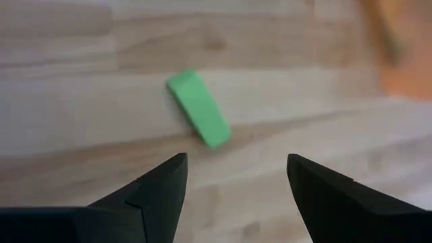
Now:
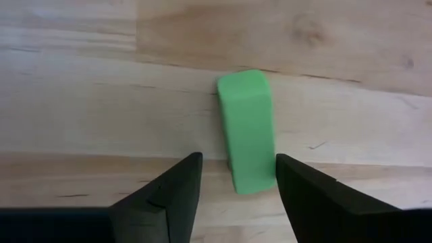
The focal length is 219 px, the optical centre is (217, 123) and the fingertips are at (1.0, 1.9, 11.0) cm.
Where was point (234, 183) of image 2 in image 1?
[204, 141]
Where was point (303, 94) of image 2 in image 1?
[222, 80]
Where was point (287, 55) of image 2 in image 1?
[205, 58]
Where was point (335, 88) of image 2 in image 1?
[240, 73]
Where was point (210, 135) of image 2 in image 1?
[173, 116]
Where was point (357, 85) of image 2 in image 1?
[252, 69]
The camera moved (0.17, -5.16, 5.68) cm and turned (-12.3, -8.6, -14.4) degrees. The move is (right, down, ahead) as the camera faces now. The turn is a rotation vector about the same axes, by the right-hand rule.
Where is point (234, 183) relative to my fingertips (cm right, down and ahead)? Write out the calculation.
Match in image 1: (204, 141)
Lens distortion: small
Without the rotation = (204, 141) rotated by (12.3, 8.6, 14.4) degrees = (239, 94)
Disparity in y = 94 − 183 = -89 px
Pixels from centre = 94 − 123 = -29 px
Depth = (focal length × move down − pixels from centre × move ahead) / disparity = (219 × (-5.16) − (-29) × 5.68) / (-89) = (-1130.04 − (-164.72)) / (-89) = -965.32 / (-89) = 10.8 cm
Right of the camera = (x − centre x) × depth / focal length = (234 − 217) × 10.8 / 219 = 0.8 cm
Down from the camera = (y − centre y) × depth / focal length = (183 − 123) × 10.8 / 219 = 3.0 cm
From the fingertips = (right, down, depth) − fingertips = (0.8, 3.0, 10.8) − (1.0, 1.9, 11.0) = (-0.2, 1.1, -0.2) cm
Between the fingers? yes
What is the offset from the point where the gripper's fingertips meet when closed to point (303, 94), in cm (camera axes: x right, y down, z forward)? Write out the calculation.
Match in image 1: (222, 80)
Lens distortion: small
Without the rotation = (222, 80) rotated by (12.3, 8.6, 14.4) degrees = (274, 35)
Disparity in y = 35 − 94 = -59 px
Pixels from centre = 35 − 123 = -88 px
Depth = (focal length × move down − pixels from centre × move ahead) / disparity = (219 × (-5.16) − (-88) × 5.68) / (-59) = (-1130.04 − (-499.84)) / (-59) = -630.2 / (-59) = 10.7 cm
Right of the camera = (x − centre x) × depth / focal length = (303 − 217) × 10.7 / 219 = 4.2 cm
Down from the camera = (y − centre y) × depth / focal length = (94 − 123) × 10.7 / 219 = -1.4 cm
From the fingertips = (right, down, depth) − fingertips = (4.2, -1.4, 10.7) − (1.0, 1.9, 11.0) = (3.2, -3.3, -0.3) cm
Between the fingers? no
